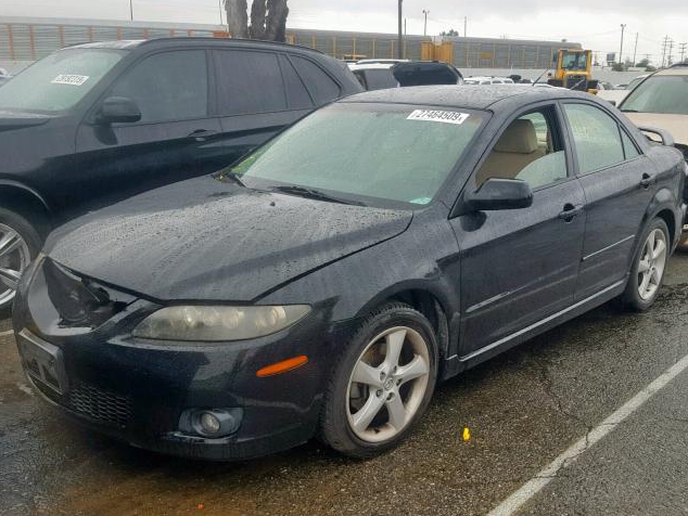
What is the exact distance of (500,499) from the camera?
2936 mm

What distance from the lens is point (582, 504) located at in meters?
2.90

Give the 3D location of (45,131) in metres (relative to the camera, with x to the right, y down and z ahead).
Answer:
(-1.90, -0.81, 4.75)

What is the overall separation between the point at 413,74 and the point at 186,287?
35.8 feet

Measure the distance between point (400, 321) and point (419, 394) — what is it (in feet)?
1.38

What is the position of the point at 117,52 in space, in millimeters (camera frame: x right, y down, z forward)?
(-1612, -1465, 5318)

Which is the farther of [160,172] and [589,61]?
[589,61]

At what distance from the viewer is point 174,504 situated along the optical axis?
2.83m

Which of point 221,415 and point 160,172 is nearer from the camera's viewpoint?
point 221,415

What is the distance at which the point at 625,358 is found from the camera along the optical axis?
4.43m

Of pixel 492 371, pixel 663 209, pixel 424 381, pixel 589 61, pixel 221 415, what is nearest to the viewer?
pixel 221 415

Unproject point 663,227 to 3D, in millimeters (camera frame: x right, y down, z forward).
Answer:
(2226, -215, 5202)

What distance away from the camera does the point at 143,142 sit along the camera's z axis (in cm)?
514

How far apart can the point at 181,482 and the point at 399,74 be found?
1092 centimetres

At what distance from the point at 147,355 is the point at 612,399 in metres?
2.44

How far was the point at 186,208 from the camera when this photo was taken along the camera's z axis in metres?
3.52

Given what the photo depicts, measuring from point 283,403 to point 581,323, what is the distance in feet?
9.50

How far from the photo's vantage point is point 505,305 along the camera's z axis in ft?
12.3

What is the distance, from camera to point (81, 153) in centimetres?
487

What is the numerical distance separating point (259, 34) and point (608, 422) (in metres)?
16.3

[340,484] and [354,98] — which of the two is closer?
[340,484]

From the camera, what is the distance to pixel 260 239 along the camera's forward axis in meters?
3.05

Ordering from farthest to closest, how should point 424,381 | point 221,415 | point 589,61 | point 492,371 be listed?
point 589,61 → point 492,371 → point 424,381 → point 221,415
